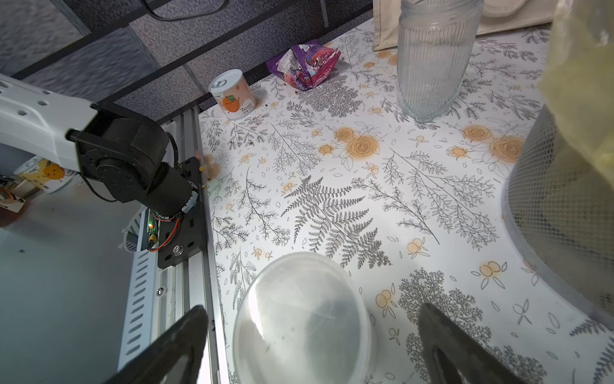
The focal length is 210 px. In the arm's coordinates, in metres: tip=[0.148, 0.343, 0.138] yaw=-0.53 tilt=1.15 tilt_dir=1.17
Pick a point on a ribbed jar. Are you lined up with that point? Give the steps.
Ribbed jar: pixel (438, 24)
Spot straight below the gripper: (313, 318)
Gap right in the image ≈ 0.133 m
Gap up in the image ≈ 0.245 m
Image right, in the arm's axes = (cos(yaw), sin(yaw)) = (cos(-0.53), sin(-0.53)) = (0.863, -0.506)
Image up, in the arm's axes = (-sin(yaw), cos(yaw)) = (0.506, 0.863)
Move = gap right * image right + gap up * image up = 0.133 * (0.863, -0.506) + 0.245 * (0.506, 0.863) = (0.239, 0.144) m
Target = tip + move = (0.148, 0.343) + (0.239, 0.144) = (0.387, 0.487) m
Length of the move = sqrt(0.239^2 + 0.144^2) = 0.279 m
Lined up (within 0.02 m)? 0.279 >= 0.02, so no
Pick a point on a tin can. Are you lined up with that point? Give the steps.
Tin can: pixel (229, 88)
Spot straight below the gripper: (313, 318)
Gap right in the image ≈ -0.180 m
Gap up in the image ≈ 0.382 m
Image right, in the arm's axes = (cos(yaw), sin(yaw)) = (cos(-0.53), sin(-0.53)) = (0.863, -0.506)
Image up, in the arm's axes = (-sin(yaw), cos(yaw)) = (0.506, 0.863)
Move = gap right * image right + gap up * image up = -0.180 * (0.863, -0.506) + 0.382 * (0.506, 0.863) = (0.038, 0.421) m
Target = tip + move = (0.148, 0.343) + (0.038, 0.421) = (0.186, 0.764) m
Length of the move = sqrt(0.038^2 + 0.421^2) = 0.423 m
Lined up (within 0.02 m)? 0.423 >= 0.02, so no
